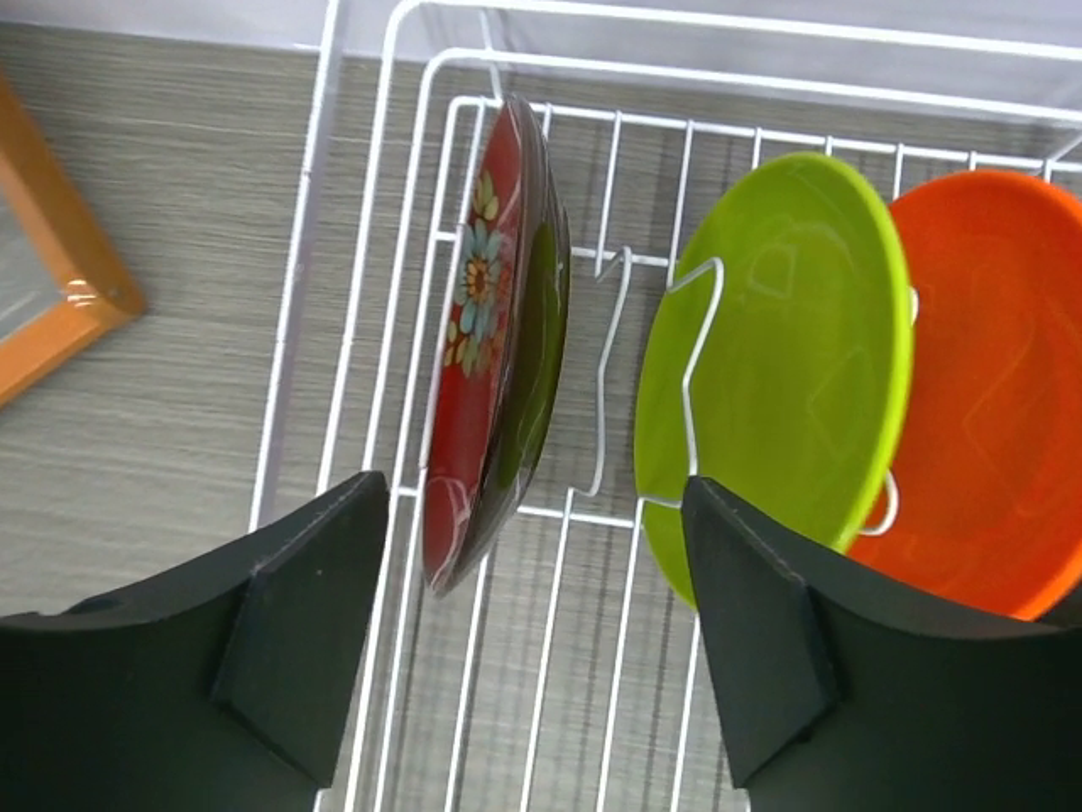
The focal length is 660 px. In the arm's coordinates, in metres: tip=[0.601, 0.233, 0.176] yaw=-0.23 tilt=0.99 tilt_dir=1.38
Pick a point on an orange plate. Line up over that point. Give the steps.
Orange plate: at (986, 533)
Going straight down, the gripper lands at: (537, 484)
Error right in the image: about 0.131 m
Error up in the image: about -0.014 m
Image right, in the arm's axes = (cos(yaw), sin(yaw)) = (cos(-0.23), sin(-0.23)) = (0.974, -0.228)
Image up, in the arm's axes = (-sin(yaw), cos(yaw)) = (0.228, 0.974)
Move = error right * image right + error up * image up = 0.131 * (0.974, -0.228) + (-0.014) * (0.228, 0.974) = (0.124, -0.044) m
New position = tip + move = (0.601, 0.233) + (0.124, -0.044) = (0.725, 0.189) m
Length of the move = sqrt(0.124^2 + (-0.044)^2) = 0.132 m
Lined up already (within 0.02 m)? 0.132 >= 0.02, so no
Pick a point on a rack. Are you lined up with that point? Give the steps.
Rack: at (636, 726)
Going straight down, the gripper lands at: (537, 484)
Error right in the image: about 0.035 m
Error up in the image: about -0.106 m
Image right, in the arm's axes = (cos(yaw), sin(yaw)) = (cos(-0.23), sin(-0.23)) = (0.974, -0.228)
Image up, in the arm's axes = (-sin(yaw), cos(yaw)) = (0.228, 0.974)
Move = error right * image right + error up * image up = 0.035 * (0.974, -0.228) + (-0.106) * (0.228, 0.974) = (0.010, -0.111) m
New position = tip + move = (0.601, 0.233) + (0.010, -0.111) = (0.611, 0.122) m
Length of the move = sqrt(0.010^2 + (-0.111)^2) = 0.111 m
Lined up (within 0.02 m)? 0.111 >= 0.02, so no
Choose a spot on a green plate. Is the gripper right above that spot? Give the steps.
Green plate: at (805, 362)
Going straight down, the gripper lands at: (537, 484)
Error right in the image: about 0.075 m
Error up in the image: about 0.035 m
Image right, in the arm's axes = (cos(yaw), sin(yaw)) = (cos(-0.23), sin(-0.23)) = (0.974, -0.228)
Image up, in the arm's axes = (-sin(yaw), cos(yaw)) = (0.228, 0.974)
Move = error right * image right + error up * image up = 0.075 * (0.974, -0.228) + 0.035 * (0.228, 0.974) = (0.081, 0.017) m
New position = tip + move = (0.601, 0.233) + (0.081, 0.017) = (0.682, 0.250) m
Length of the move = sqrt(0.081^2 + 0.017^2) = 0.083 m
Lined up (within 0.02 m)? 0.083 >= 0.02, so no
